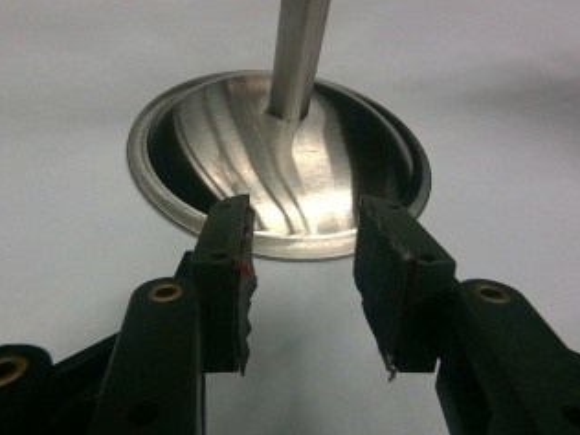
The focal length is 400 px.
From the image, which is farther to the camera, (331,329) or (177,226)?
(177,226)

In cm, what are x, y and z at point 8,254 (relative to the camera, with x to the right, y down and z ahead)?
(-9.9, 1.3, 13.4)

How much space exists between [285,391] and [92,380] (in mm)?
64

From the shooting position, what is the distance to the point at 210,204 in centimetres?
16.0

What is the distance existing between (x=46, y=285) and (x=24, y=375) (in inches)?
3.35

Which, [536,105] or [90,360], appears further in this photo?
[536,105]

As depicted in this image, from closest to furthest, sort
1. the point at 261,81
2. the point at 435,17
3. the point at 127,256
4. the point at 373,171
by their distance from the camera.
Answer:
1. the point at 127,256
2. the point at 373,171
3. the point at 261,81
4. the point at 435,17

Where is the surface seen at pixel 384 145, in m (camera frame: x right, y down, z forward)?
(0.047, -0.036, 0.203)

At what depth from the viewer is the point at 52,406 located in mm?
59

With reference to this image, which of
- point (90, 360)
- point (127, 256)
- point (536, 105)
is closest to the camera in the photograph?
point (90, 360)

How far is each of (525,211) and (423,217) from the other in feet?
0.176

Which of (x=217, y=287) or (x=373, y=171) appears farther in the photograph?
(x=373, y=171)

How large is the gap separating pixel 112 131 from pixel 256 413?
14.7 cm

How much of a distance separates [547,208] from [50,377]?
8.37 inches

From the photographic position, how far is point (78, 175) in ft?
0.545

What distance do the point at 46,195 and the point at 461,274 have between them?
16.8 centimetres

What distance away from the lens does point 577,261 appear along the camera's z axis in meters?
0.174

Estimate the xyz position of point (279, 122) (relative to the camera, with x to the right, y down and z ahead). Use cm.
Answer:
(-0.5, -4.3, 18.1)

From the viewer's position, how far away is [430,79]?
0.912 feet

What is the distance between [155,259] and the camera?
0.466 feet

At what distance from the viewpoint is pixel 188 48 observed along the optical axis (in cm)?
26.4

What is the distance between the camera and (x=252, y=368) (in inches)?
4.73

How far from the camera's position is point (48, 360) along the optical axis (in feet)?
0.192
